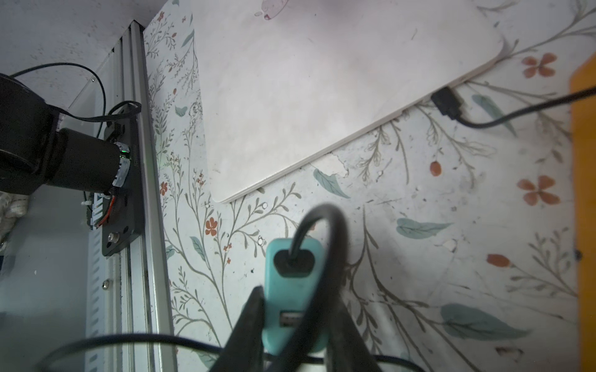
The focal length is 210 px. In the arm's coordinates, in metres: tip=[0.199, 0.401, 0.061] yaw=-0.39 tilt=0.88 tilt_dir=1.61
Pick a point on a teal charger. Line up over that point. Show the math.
Teal charger: pixel (290, 283)
Where the gripper would land: (296, 301)
Offset right in the picture ≈ 0.005 m, ignoring height (the point only appears left of the landing spot because of the viewpoint)
Offset up in the picture ≈ 0.009 m
Picture right, in the arm's axes = (cos(yaw), sin(yaw)) = (cos(-0.39), sin(-0.39)) = (0.925, -0.380)
Picture up, in the arm's axes = (-sin(yaw), cos(yaw)) = (0.380, 0.925)
Move = offset right · picture right + offset up · picture up = 0.005 · (0.925, -0.380) + 0.009 · (0.380, 0.925) = (0.008, 0.006) m
New position = tip + move = (0.199, 0.401) + (0.008, 0.006) = (0.207, 0.407) m
Length of the move = √(0.008² + 0.006²) = 0.010 m
Lined up before moving (within 0.02 m)? 0.010 < 0.02, so yes
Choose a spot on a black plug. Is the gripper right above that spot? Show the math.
Black plug: pixel (444, 97)
Where the gripper would land: (296, 301)
Offset right in the picture ≈ 0.078 m
Offset up in the picture ≈ 0.098 m
Picture right, in the arm's axes = (cos(yaw), sin(yaw)) = (cos(-0.39), sin(-0.39)) = (0.925, -0.380)
Picture up, in the arm's axes = (-sin(yaw), cos(yaw)) = (0.380, 0.925)
Move = offset right · picture right + offset up · picture up = 0.078 · (0.925, -0.380) + 0.098 · (0.380, 0.925) = (0.109, 0.061) m
New position = tip + move = (0.199, 0.401) + (0.109, 0.061) = (0.308, 0.462) m
Length of the move = √(0.109² + 0.061²) = 0.125 m
Lined up (within 0.02 m)? 0.125 ≥ 0.02, so no
